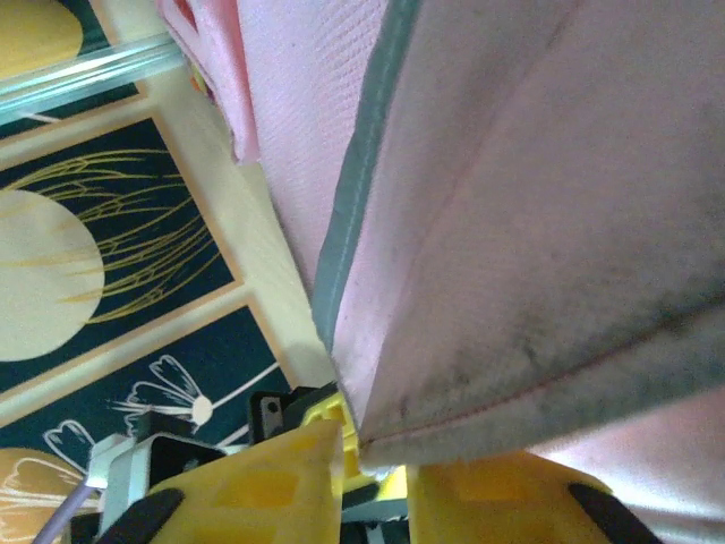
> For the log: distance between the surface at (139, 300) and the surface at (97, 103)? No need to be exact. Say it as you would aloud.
Thirty-three centimetres
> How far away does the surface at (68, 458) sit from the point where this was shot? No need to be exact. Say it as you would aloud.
Sixty-three centimetres
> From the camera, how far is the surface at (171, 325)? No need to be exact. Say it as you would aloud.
Sixty-nine centimetres
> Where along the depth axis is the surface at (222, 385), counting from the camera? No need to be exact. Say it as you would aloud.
Sixty-nine centimetres
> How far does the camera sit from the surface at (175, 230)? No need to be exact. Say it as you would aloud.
Seventy-two centimetres
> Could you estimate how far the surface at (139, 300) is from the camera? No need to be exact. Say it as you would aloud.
Sixty-nine centimetres
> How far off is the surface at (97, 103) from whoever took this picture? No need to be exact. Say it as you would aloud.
Seventy-two centimetres
